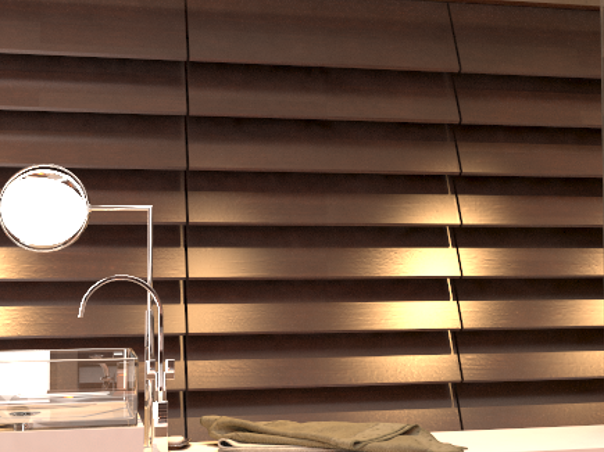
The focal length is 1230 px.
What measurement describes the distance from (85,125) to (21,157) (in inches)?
9.7

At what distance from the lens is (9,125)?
4.27m

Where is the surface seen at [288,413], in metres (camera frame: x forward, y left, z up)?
(4.37, 0.05, -0.66)

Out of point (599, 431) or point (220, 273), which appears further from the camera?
point (220, 273)

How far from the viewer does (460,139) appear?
14.9 feet

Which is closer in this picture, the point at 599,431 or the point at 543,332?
the point at 599,431

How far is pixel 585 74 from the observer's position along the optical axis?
15.0ft

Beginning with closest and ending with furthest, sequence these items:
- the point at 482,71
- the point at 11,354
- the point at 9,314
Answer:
1. the point at 11,354
2. the point at 9,314
3. the point at 482,71

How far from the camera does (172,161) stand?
429 centimetres

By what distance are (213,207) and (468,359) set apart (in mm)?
1080

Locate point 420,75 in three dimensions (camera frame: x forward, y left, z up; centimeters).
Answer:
(455, -44, 56)

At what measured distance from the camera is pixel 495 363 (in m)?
4.48

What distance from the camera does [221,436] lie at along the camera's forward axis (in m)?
2.58

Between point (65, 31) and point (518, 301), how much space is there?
1873mm

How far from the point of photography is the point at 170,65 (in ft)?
14.4

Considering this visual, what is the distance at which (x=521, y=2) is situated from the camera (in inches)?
182

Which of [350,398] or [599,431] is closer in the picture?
[599,431]

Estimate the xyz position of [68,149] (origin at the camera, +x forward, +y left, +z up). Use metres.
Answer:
(4.26, 0.78, 0.26)

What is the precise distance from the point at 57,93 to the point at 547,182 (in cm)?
181

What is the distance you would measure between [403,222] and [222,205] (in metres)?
0.64

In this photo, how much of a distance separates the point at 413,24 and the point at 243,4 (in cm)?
63

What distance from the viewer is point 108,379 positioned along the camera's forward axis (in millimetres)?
2301

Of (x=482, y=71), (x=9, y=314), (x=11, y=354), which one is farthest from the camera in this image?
(x=482, y=71)
